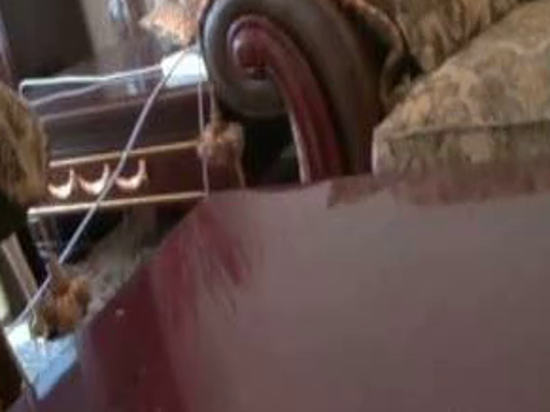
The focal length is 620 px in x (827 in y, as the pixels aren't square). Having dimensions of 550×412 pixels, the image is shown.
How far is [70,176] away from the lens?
1.53 m

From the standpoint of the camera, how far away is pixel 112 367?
46.8cm

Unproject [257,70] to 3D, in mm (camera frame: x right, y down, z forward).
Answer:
(-30, -185, 1141)

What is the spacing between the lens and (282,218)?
0.64m

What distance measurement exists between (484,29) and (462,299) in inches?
36.19

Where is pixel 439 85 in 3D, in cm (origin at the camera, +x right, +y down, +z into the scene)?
(27.9, -15.1, 104.8)

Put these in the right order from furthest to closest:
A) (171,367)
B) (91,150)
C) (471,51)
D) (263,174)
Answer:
1. (91,150)
2. (263,174)
3. (471,51)
4. (171,367)

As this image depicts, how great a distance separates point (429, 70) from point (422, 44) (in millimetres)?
39

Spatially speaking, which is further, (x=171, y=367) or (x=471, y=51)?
(x=471, y=51)

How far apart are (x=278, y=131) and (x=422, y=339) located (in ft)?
2.69

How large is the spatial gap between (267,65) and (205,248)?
1.842 feet

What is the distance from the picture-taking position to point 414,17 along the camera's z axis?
112.7cm

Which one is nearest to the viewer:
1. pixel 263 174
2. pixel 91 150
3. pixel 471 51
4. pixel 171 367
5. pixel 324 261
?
pixel 171 367

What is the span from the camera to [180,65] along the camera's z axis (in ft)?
4.66

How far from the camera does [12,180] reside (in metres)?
0.93

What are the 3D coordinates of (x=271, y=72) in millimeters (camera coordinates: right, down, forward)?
(-6, -180, 1129)

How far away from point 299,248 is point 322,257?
0.04 m

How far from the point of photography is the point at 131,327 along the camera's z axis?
0.51 meters

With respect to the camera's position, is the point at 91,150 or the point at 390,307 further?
the point at 91,150

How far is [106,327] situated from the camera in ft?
1.71

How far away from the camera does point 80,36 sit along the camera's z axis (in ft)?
7.85

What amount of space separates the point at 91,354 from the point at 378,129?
2.316 feet

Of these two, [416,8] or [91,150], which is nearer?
[416,8]
